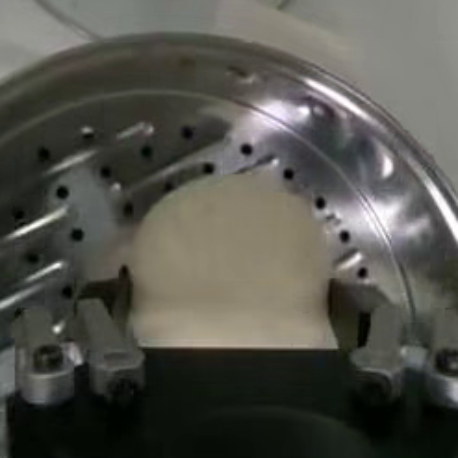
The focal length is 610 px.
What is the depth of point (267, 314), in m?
0.219
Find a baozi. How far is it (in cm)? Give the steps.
Pixel: (219, 262)
Edge pixels: (131, 268), (331, 256)
Apparent span = √((331 - 131)² + (268 - 256)²) = 200 px
Actual span ≈ 7.6 cm
Distance = focal length × actual span / apparent span = 610 × 7.6 / 200 = 23.2 cm
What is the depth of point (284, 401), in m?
0.145
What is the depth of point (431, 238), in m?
0.287
